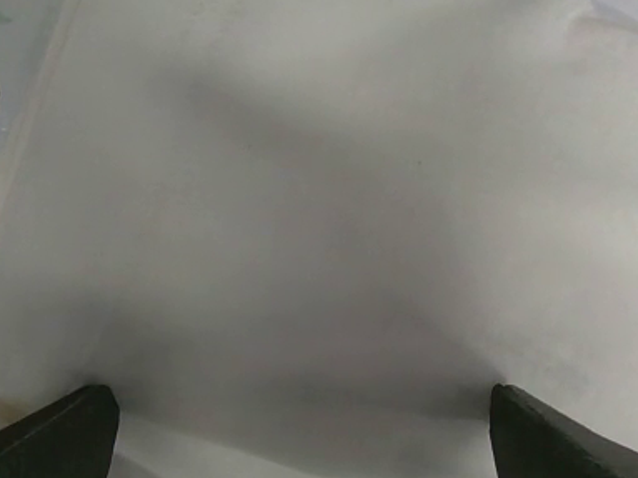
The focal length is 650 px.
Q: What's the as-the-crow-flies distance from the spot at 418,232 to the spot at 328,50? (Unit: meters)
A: About 0.043 metres.
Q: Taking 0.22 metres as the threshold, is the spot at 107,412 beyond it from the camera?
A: No
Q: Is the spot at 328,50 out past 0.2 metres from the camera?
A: No
